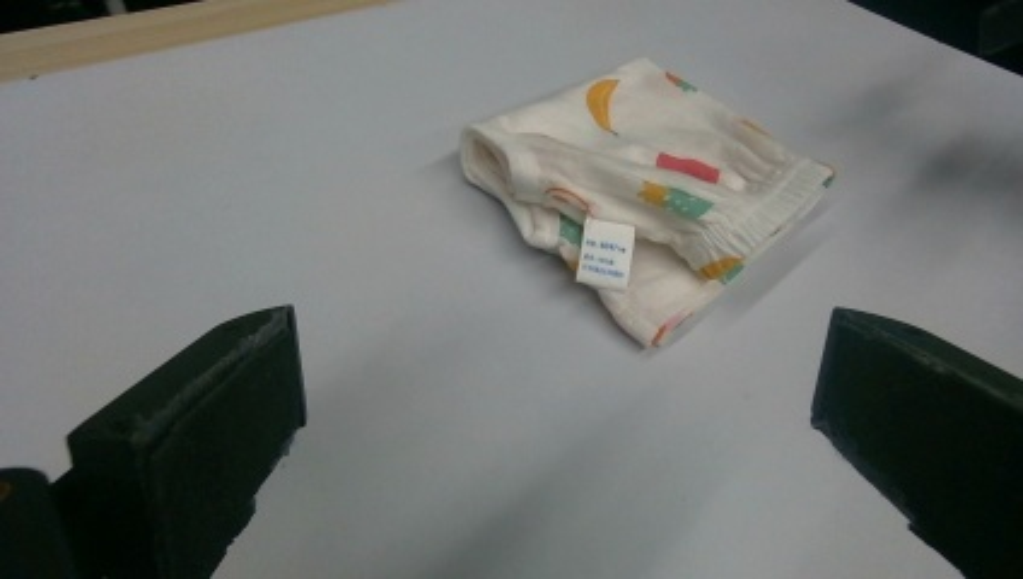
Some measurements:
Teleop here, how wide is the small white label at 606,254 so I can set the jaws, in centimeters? 2.1 cm
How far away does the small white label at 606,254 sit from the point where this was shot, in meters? 0.209 m
